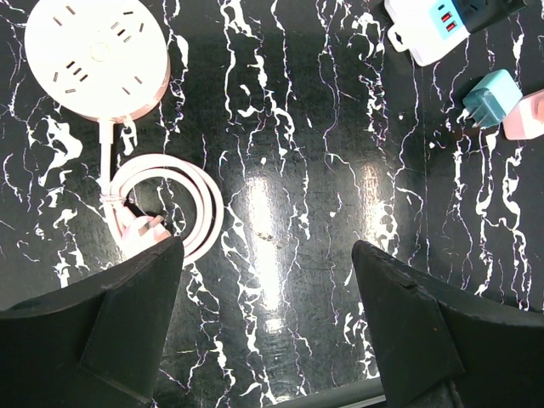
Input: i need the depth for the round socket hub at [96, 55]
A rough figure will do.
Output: ~0.25 m.
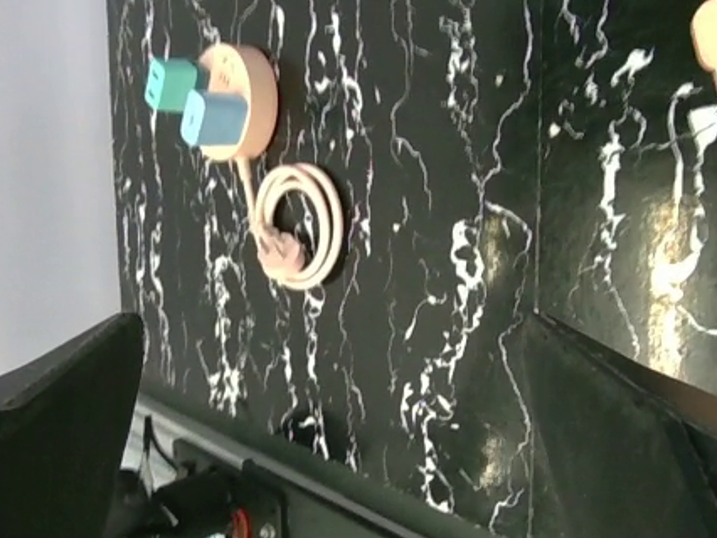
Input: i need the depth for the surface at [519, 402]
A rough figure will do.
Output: ~0.41 m.
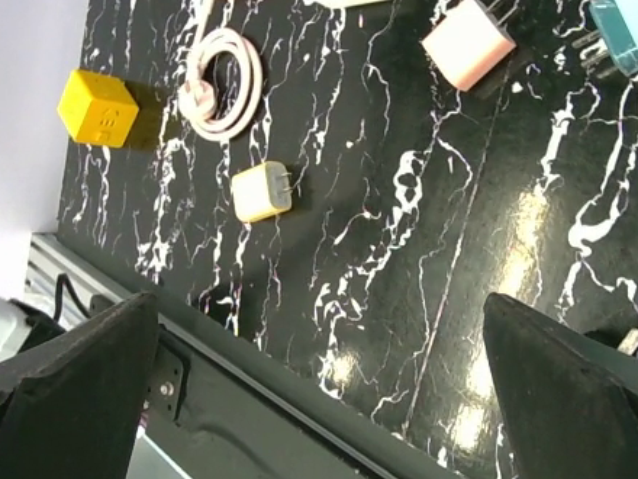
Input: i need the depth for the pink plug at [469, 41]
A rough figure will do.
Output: ~0.35 m.
